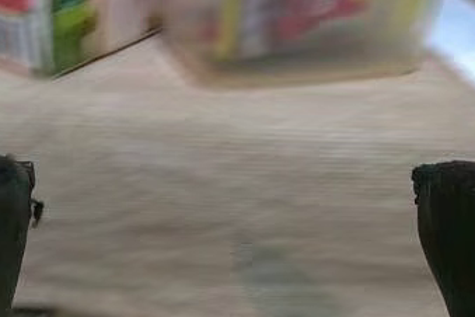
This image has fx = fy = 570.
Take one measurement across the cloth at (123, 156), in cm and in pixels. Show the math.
True size ≈ 8.4 cm
Endpoints: (105, 314), (137, 46)
Size in the image = √((137 − 105)² + (314 − 46)²) = 270 px
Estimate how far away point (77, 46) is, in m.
0.180
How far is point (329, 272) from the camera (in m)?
0.157
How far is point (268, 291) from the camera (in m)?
0.161
